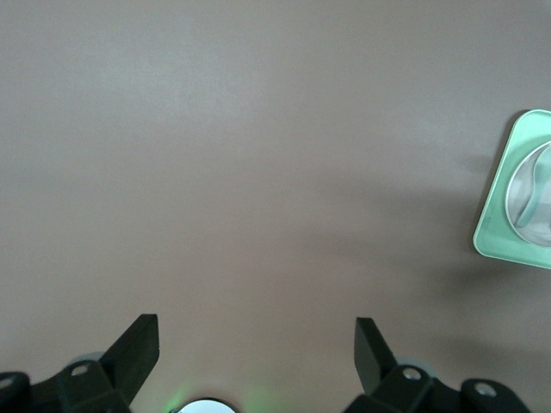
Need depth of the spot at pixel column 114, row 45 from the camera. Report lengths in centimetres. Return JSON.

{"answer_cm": 55.4}

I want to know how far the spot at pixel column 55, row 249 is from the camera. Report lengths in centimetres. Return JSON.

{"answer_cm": 62.5}

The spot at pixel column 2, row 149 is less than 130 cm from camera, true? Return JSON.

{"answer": true}

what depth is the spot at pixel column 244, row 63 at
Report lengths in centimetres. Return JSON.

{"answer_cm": 55.7}

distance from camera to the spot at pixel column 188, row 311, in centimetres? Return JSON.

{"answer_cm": 64.5}

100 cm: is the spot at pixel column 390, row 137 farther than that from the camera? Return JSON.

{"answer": false}

